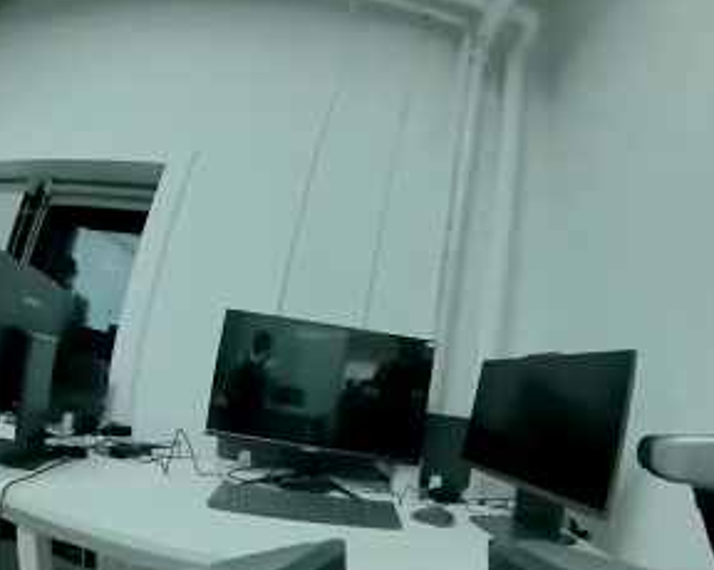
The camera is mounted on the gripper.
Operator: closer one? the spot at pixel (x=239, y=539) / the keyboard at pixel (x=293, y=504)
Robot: the spot at pixel (x=239, y=539)
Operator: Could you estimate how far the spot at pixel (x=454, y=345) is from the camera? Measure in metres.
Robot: 1.287 meters
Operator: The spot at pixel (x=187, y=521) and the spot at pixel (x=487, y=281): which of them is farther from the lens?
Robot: the spot at pixel (x=487, y=281)
